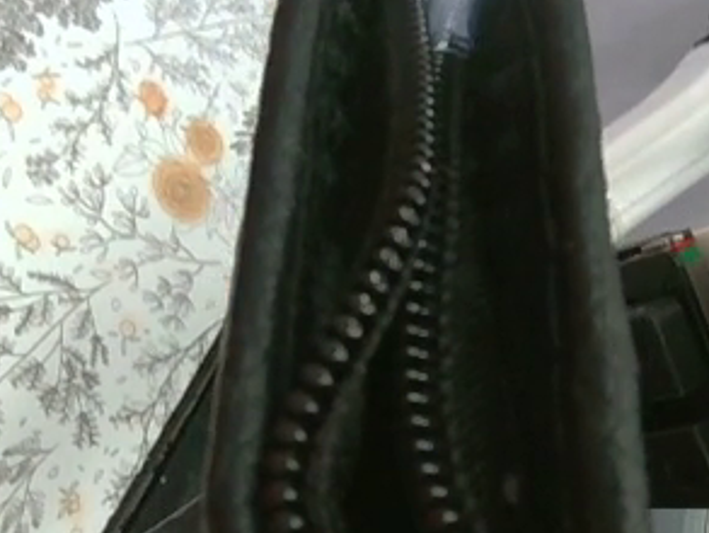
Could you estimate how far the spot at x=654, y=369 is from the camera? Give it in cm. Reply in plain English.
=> The distance from the camera to the spot at x=654, y=369 is 21.3 centimeters.
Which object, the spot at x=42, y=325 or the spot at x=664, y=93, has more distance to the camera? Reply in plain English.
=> Between the spot at x=42, y=325 and the spot at x=664, y=93, the more distant from the lens is the spot at x=664, y=93.
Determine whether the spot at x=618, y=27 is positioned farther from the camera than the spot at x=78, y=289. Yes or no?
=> yes
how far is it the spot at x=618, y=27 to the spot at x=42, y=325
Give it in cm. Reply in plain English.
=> From the spot at x=618, y=27 to the spot at x=42, y=325 it is 46.3 centimeters.
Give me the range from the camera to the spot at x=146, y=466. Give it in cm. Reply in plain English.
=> The camera's distance to the spot at x=146, y=466 comes out to 47.8 centimeters.
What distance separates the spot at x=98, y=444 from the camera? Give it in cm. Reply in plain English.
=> Measured from the camera, the spot at x=98, y=444 is 46.2 centimeters away.
